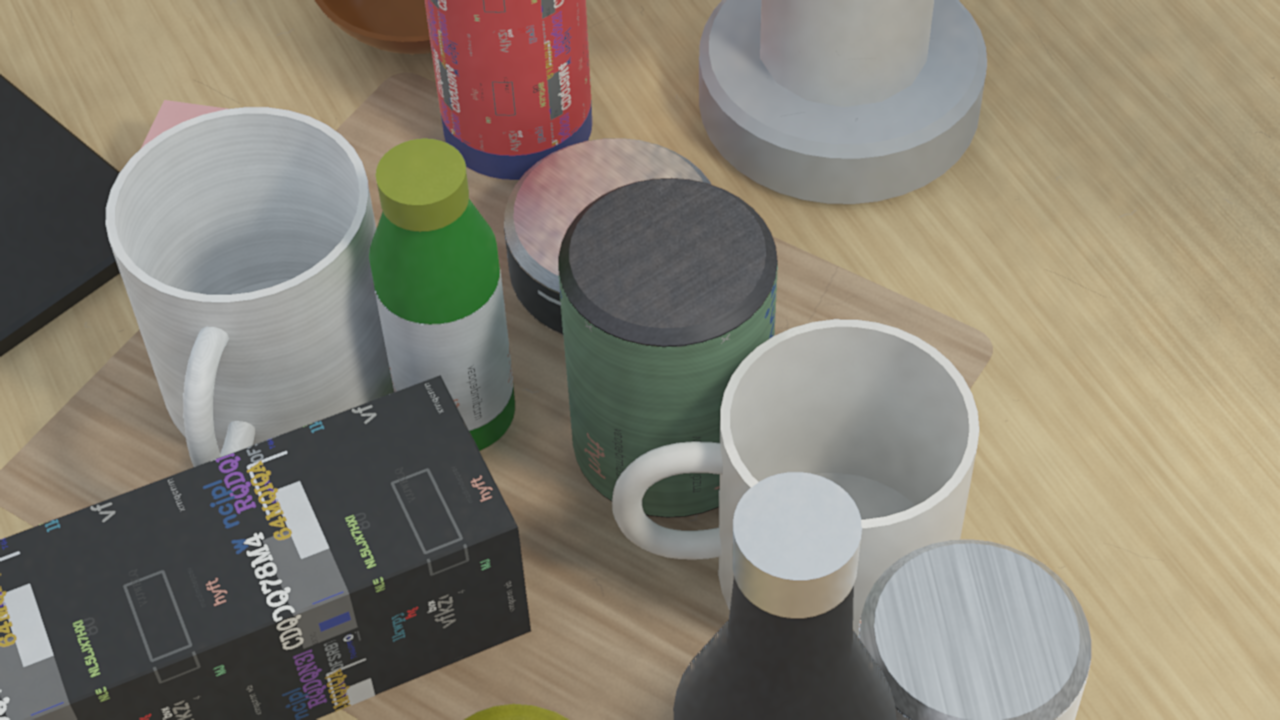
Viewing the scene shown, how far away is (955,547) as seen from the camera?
24.00 inches

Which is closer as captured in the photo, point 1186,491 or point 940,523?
point 940,523

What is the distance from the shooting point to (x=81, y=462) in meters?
0.784

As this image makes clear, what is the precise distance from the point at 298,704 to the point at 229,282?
196 millimetres

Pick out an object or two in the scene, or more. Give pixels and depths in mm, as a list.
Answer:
- mug (249, 236): 809 mm

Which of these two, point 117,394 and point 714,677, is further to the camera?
point 117,394

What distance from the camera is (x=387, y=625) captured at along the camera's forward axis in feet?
2.265

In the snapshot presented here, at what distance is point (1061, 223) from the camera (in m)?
0.847

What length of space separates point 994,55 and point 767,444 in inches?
10.12

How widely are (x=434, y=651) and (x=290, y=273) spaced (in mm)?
189

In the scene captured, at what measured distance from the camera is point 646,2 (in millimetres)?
932

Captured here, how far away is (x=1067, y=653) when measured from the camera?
1.927 feet

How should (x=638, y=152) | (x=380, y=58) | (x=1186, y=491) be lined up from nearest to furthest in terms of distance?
(x=1186, y=491)
(x=638, y=152)
(x=380, y=58)

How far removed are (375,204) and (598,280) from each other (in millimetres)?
200

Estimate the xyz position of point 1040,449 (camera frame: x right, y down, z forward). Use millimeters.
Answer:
(150, 33, 779)

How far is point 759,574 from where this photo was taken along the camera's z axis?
481mm

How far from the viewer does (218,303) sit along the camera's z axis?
2.310 ft

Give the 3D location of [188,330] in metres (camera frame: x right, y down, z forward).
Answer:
(-0.156, -0.010, 0.720)
